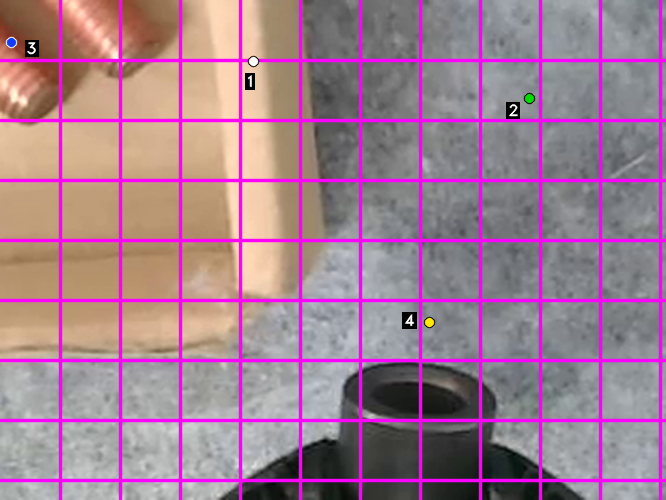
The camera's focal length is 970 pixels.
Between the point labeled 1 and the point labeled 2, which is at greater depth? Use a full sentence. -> Of the point labeled 1 and the point labeled 2, the more remote from the camera is the point labeled 2.
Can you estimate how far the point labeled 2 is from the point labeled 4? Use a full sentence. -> The point labeled 4 and the point labeled 2 are 1.4 inches apart.
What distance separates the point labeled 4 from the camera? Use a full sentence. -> The distance between the camera and the point labeled 4 comes out to 5.8 inches.
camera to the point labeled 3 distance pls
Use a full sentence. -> The point labeled 3 sits 5.8 inches from the camera.
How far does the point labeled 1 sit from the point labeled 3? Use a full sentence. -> As the crow flies, the point labeled 3 to the point labeled 1 is 2.0 inches.
